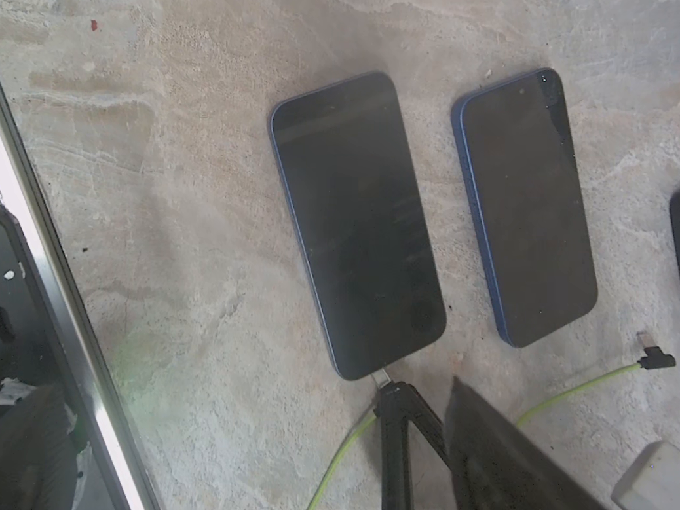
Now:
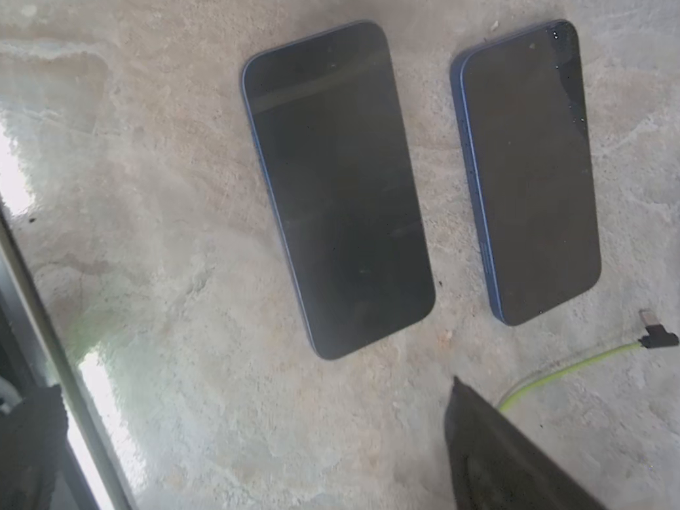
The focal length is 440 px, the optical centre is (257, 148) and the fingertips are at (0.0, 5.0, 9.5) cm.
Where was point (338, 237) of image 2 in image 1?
[356, 263]
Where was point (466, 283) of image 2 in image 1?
[474, 307]
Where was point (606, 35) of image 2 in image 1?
[587, 80]
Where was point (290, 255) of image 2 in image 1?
[313, 280]
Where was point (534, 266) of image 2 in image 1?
[535, 291]
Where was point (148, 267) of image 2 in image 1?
[185, 292]
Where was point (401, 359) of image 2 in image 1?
[417, 380]
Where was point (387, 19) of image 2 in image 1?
[394, 69]
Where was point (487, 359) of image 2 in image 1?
[497, 380]
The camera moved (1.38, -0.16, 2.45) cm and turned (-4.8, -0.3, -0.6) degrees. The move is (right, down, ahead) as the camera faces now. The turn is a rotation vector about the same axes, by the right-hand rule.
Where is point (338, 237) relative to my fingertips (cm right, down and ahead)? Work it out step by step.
In image 1: (356, 263)
Lens distortion: small
Corrected for the turn = (356, 263) rotated by (4.8, 0.3, 0.6) degrees = (356, 226)
Disparity in x = 356 - 338 = 18 px
Pixels from centre = 356 - 257 = 99 px
Depth = (focal length * move right - pixels from centre * move ahead) / disparity = (440 * 1.38 - 99 * 2.45) / 18 = (607.2 - 242.55) / 18 = 364.65 / 18 = 20.3 cm
Right of the camera ~ 3.7 cm
Down from the camera ~ 3.8 cm
Offset = (right, down, depth) - fingertips = (3.7, 3.8, 20.3) - (0.0, 5.0, 9.5) = (3.7, -1.2, 10.8) cm
Would the fingertips close on that exact spot? no
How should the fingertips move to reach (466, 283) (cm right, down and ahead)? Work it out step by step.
In image 1: (474, 307)
Lens distortion: small, but non-square pixels can throw off triangulation
Depth by eye ~ 23.4 cm
Right of the camera ~ 11.2 cm
Down from the camera ~ 6.7 cm
Offset = (right, down, depth) - fingertips = (11.2, 6.7, 23.4) - (0.0, 5.0, 9.5) = (11.2, 1.7, 13.9) cm
Would the fingertips close on that exact spot? no
